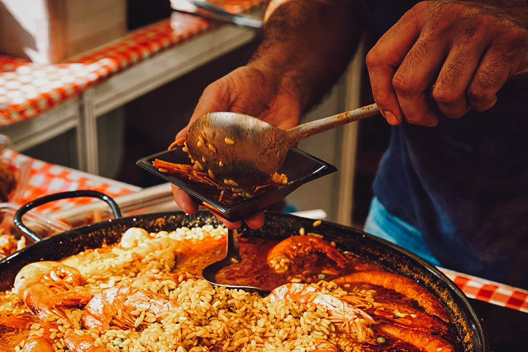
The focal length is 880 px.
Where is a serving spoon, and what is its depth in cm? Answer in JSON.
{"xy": [252, 143], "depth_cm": 73.1}
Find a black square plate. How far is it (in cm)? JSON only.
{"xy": [245, 207], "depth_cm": 70.3}
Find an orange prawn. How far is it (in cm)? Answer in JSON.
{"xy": [398, 287], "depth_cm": 79.3}
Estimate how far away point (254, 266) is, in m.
0.828
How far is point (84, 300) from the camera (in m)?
0.770
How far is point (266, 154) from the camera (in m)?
0.731
